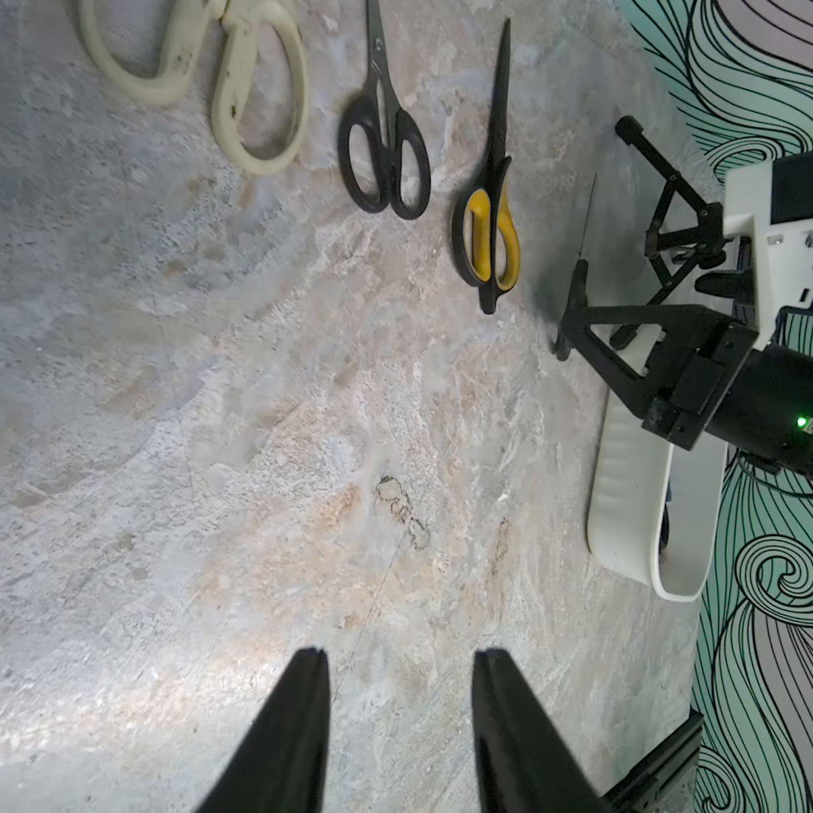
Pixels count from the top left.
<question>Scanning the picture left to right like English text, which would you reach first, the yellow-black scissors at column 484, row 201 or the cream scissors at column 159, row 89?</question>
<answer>The cream scissors</answer>
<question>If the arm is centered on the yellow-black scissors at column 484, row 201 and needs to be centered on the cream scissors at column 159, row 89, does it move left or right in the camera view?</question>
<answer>Left</answer>
